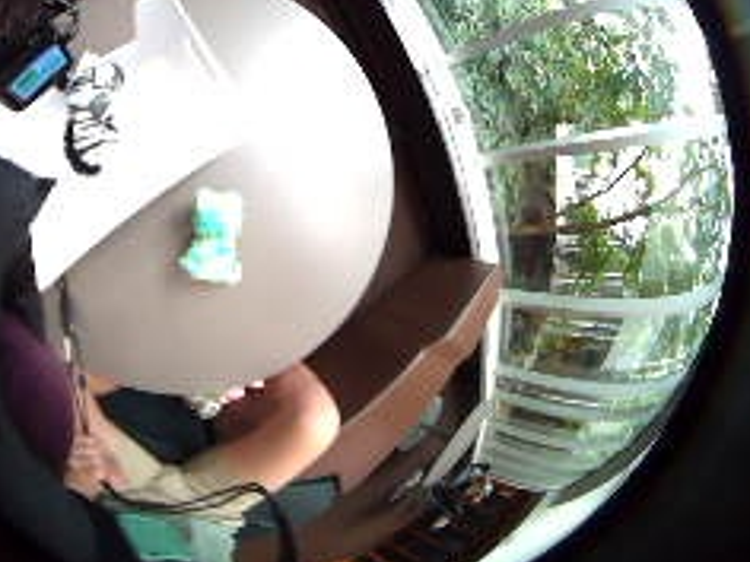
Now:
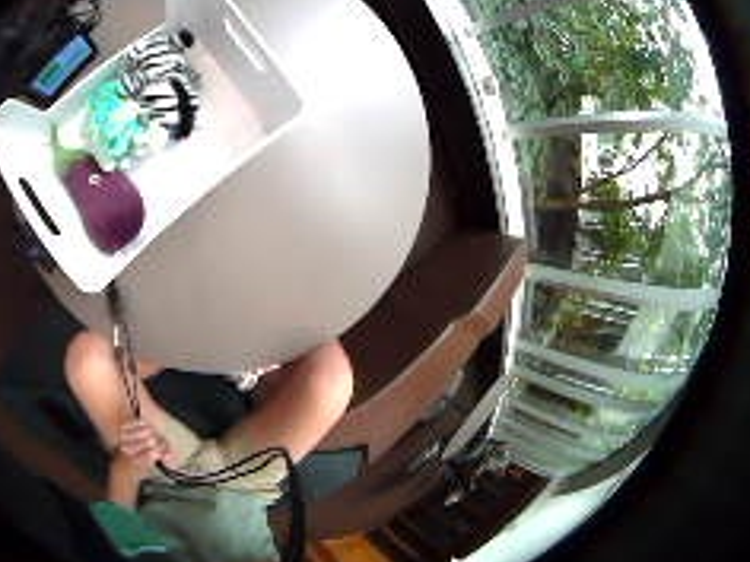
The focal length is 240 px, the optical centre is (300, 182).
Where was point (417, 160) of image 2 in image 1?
[378, 186]
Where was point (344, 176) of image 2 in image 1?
[300, 196]
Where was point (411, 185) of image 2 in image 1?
[372, 211]
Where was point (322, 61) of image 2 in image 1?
[283, 85]
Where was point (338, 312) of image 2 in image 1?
[294, 335]
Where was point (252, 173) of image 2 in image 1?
[207, 188]
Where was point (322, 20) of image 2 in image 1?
[286, 45]
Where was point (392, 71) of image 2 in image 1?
[355, 96]
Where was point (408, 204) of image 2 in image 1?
[368, 226]
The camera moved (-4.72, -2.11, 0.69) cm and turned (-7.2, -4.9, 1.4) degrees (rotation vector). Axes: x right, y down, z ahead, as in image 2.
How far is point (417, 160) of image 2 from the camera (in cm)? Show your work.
Same point in image 1: (378, 186)
Lens distortion: too large to triangulate
Estimated depth ~ 55.0 cm
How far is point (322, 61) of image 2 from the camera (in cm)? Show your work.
Same point in image 1: (283, 85)
Lens distortion: too large to triangulate
Estimated depth ~ 46.3 cm
